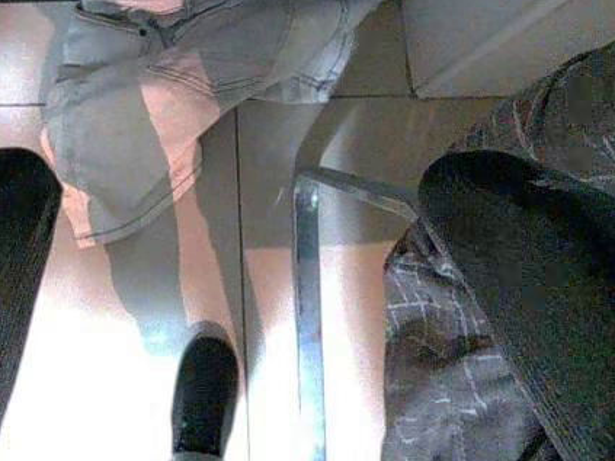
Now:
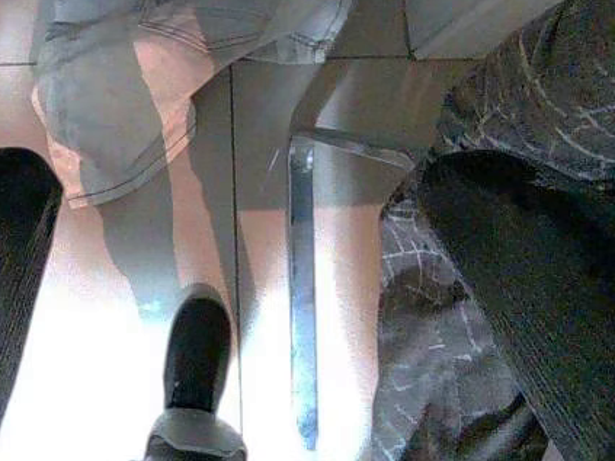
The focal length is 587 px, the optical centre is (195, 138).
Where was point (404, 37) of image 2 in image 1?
[407, 77]
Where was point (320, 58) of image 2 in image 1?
[324, 98]
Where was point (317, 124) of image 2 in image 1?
[321, 163]
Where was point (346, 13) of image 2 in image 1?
[348, 54]
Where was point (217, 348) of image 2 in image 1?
[224, 389]
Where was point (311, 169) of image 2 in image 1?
[316, 208]
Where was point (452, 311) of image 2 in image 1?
[456, 366]
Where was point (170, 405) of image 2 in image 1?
[178, 448]
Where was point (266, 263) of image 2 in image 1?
[273, 303]
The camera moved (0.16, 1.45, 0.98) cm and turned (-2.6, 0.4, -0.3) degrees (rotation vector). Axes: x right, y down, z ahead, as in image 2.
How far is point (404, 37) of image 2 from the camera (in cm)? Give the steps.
In image 1: (407, 77)
Lens distortion: small
With the camera's turn undone = (407, 77) rotated by (2.6, -0.4, 0.3) degrees = (404, 51)
Parallax in y = 51 - 37 = 14 px
Pixels from centre = 51 - 138 = -87 px
Depth = (focal length * move down - pixels from centre * move ahead) / parallax = (587 * 1.45 - (-87) * 0.98) / 14 = (851.15 - (-85.26)) / 14 = 936.41 / 14 = 66.9 cm
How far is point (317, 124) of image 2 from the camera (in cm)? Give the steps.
In image 1: (321, 163)
Lens distortion: small
With the camera's turn undone = (321, 163) rotated by (2.6, -0.4, 0.3) degrees = (317, 137)
Parallax in y = 137 - 124 = 13 px
Pixels from centre = 137 - 138 = -1 px
Depth = (focal length * move down - pixels from centre * move ahead) / parallax = (587 * 1.45 - (-1) * 0.98) / 13 = (851.15 - (-0.98)) / 13 = 852.13 / 13 = 65.5 cm
